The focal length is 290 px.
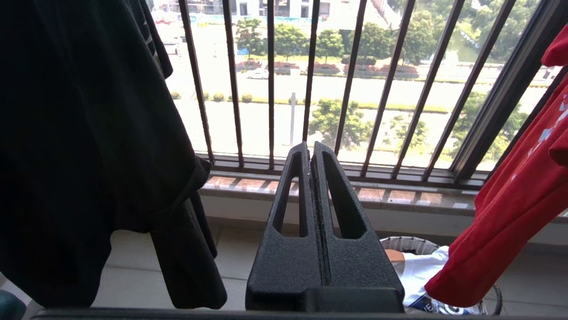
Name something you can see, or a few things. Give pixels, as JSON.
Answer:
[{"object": "laundry basket", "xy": [408, 245]}]

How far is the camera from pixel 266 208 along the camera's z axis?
124.7 centimetres
